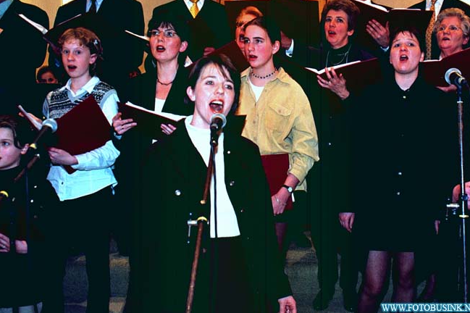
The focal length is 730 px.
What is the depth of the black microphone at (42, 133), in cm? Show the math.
Opposite edges: (51, 118), (37, 148)
Real size across the line of sight ≈ 13.3 cm
Size in pixels = √((51 − 37)² + (148 − 118)²) = 33 px
Depth = focal length × real size / size in pixels = 730 × 13.3 / 33 = 294.2 cm
